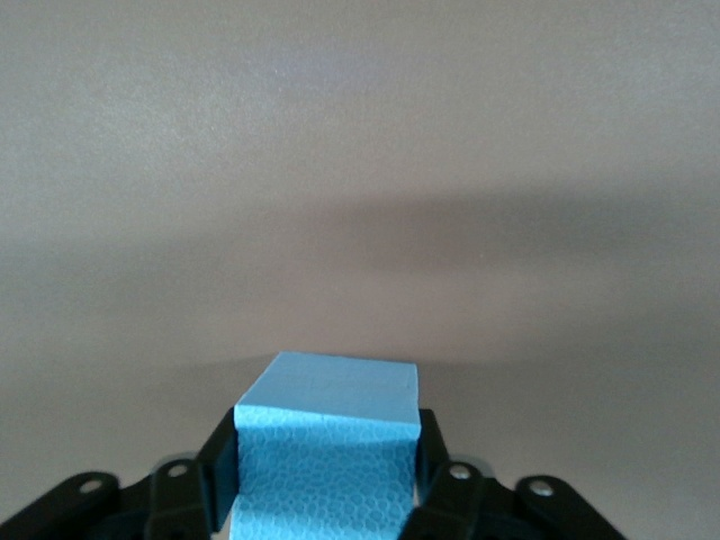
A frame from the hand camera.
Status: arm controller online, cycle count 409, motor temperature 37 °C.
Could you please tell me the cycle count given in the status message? 409 cycles
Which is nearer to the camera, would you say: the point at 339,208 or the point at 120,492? point at 120,492
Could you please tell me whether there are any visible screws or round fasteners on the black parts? Yes, there are round metallic fasteners on the black parts.
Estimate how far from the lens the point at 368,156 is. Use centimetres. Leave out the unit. 17.1
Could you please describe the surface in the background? The background is a plain, smooth greyish surface with soft shadows across it.
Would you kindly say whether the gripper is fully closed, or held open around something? The gripper is held partly open, with its fingers on either side of a foam-like block.
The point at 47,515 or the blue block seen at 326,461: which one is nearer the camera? point at 47,515
